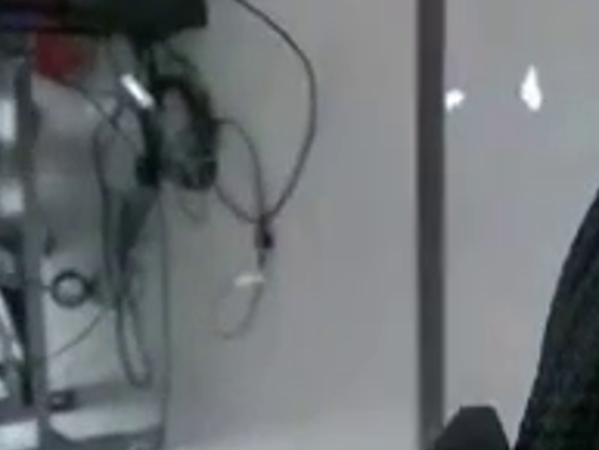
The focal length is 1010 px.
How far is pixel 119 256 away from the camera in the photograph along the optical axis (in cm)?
274.5

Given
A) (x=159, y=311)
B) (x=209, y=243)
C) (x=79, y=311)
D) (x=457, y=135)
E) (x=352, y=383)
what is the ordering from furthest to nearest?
1. (x=79, y=311)
2. (x=159, y=311)
3. (x=209, y=243)
4. (x=352, y=383)
5. (x=457, y=135)

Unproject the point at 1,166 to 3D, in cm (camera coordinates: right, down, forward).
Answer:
(-72.3, -14.3, 261.8)

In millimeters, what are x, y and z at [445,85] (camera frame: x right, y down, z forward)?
(237, -224, 1611)

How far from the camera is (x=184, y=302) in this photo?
2.46m

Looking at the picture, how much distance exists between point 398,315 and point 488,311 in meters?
0.24

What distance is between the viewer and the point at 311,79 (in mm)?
1937

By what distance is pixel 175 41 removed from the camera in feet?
7.85

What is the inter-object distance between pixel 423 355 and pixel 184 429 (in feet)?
3.22

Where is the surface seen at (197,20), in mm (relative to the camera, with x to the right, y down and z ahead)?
(-217, -450, 2295)

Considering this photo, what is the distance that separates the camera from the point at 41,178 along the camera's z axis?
2.76 metres

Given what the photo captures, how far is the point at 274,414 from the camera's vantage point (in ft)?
7.02

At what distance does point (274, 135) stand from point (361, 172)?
0.987ft

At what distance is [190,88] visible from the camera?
2.32 meters

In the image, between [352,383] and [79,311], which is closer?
[352,383]

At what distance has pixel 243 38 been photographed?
2.14m

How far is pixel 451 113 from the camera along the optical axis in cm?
159.9

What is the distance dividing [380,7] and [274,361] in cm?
78.2

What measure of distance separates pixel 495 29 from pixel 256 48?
0.70 meters

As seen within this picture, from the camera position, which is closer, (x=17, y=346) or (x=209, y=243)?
(x=209, y=243)

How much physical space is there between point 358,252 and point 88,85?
1077mm

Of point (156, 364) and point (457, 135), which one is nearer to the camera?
point (457, 135)

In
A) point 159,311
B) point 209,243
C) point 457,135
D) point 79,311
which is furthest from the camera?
point 79,311
